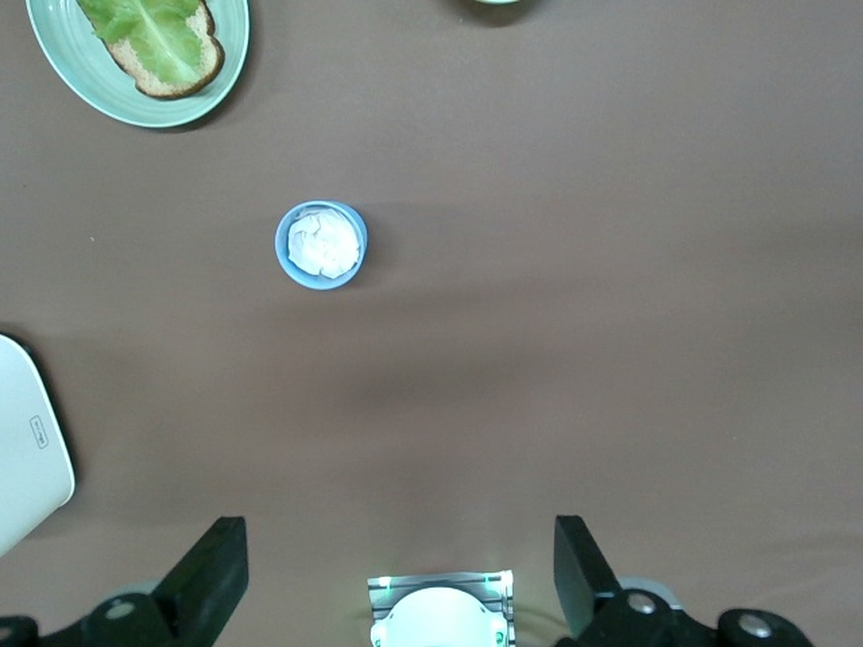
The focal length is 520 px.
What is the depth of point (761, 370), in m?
0.617
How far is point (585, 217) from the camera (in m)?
0.560
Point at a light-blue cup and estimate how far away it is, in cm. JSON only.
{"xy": [306, 279], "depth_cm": 47.8}
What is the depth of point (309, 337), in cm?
59.7
